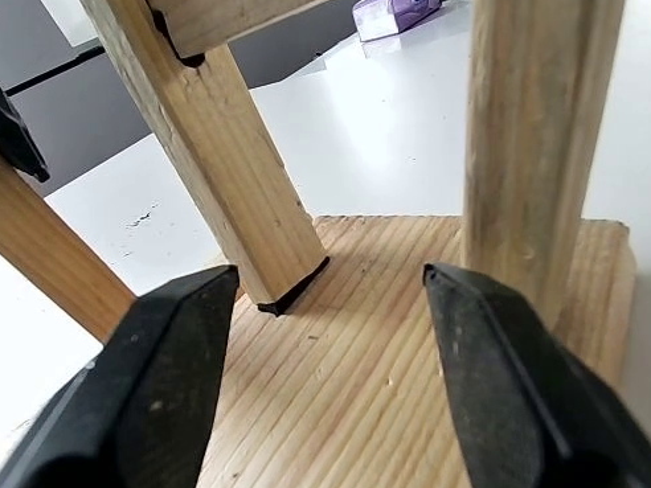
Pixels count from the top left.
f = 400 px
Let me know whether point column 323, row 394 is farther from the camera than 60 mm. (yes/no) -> yes
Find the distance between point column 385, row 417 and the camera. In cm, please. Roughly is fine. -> 10 cm
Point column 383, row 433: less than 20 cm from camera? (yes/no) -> yes
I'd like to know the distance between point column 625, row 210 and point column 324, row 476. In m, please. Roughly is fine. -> 0.15 m
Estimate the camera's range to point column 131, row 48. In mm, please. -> 133 mm
